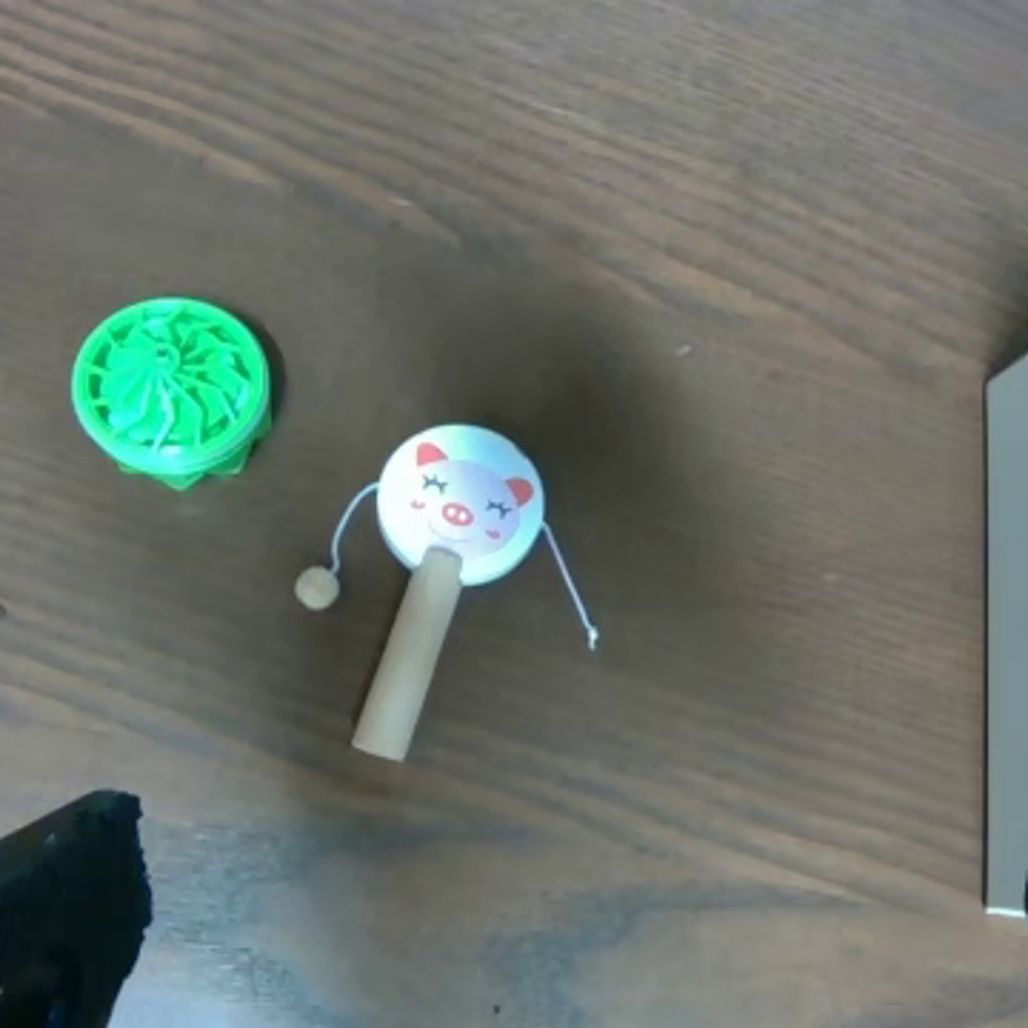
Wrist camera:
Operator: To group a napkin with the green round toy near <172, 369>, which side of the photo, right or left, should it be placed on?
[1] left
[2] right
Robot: 1
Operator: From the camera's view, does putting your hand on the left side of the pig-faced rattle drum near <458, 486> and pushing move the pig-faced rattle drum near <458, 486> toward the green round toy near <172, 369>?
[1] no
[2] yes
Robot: 1
